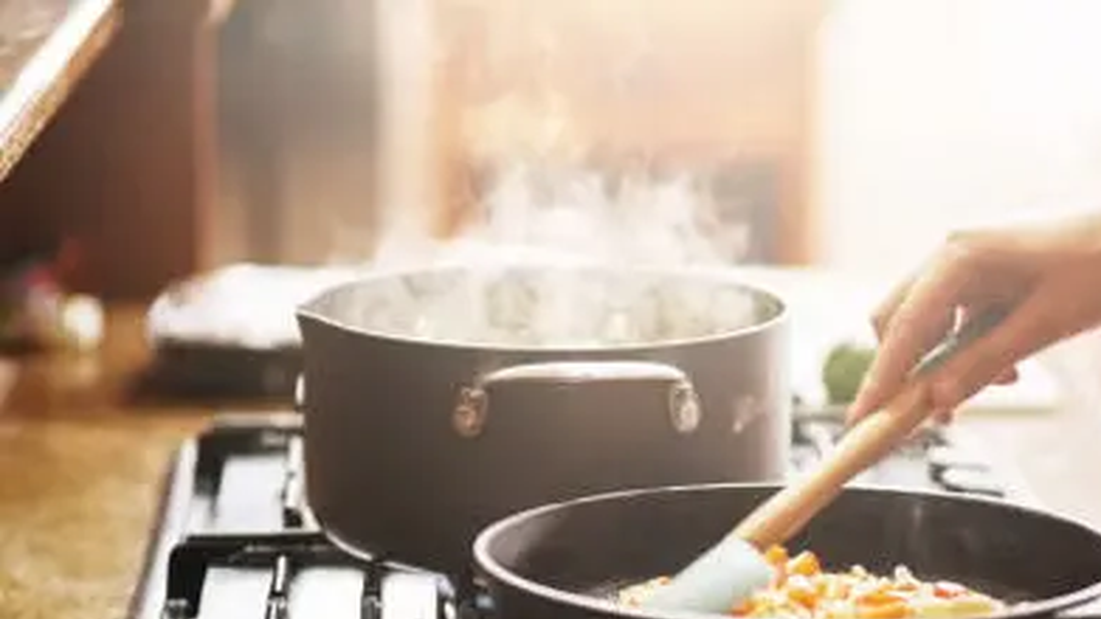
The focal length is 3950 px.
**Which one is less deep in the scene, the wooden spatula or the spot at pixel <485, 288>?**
The wooden spatula

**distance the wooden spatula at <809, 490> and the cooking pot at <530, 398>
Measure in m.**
~0.14 m

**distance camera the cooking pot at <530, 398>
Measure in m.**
~1.82 m

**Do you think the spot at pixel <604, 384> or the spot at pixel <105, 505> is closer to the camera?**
The spot at pixel <604, 384>

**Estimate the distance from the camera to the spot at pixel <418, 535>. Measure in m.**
~1.87 m

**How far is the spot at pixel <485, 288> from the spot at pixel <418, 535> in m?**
~0.24 m

